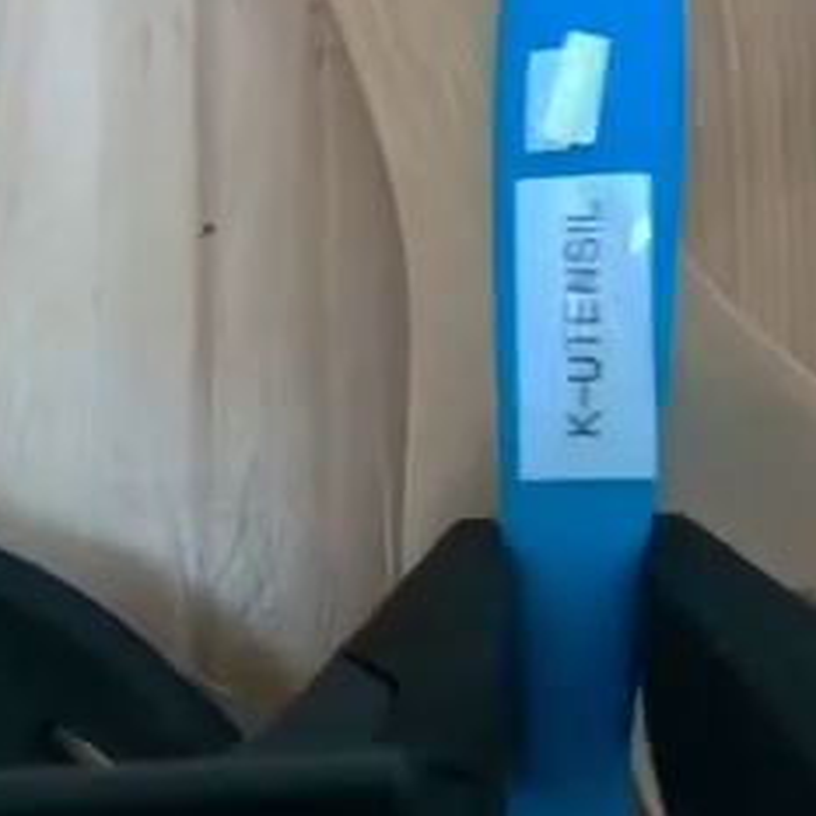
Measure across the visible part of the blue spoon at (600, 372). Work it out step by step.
True span ~ 1.4 cm
Opposite edges: (499, 372), (667, 372)
Apparent span = 667 - 499 = 168 px
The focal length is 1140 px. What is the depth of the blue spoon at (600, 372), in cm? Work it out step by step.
Distance from the camera = focal length * true span / apparent span = 1140 * 1.4 / 168 = 9.5 cm
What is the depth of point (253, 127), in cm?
12.2
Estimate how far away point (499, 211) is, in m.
0.097
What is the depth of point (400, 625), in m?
0.080
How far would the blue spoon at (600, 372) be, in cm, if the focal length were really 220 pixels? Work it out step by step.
Distance from the camera = focal length * true span / apparent span = 220 * 1.4 / 168 = 1.8 cm
